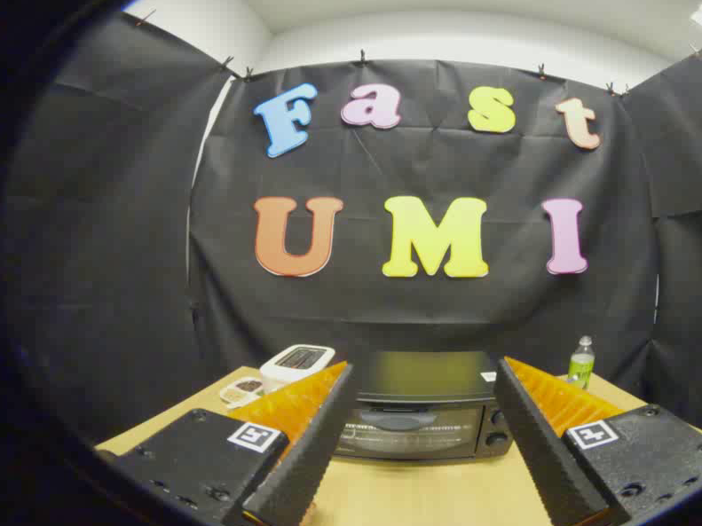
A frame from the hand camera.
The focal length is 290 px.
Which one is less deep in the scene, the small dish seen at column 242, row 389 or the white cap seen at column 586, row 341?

white cap

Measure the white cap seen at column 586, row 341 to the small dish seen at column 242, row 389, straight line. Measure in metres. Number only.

0.835

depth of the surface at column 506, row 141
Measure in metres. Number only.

0.790

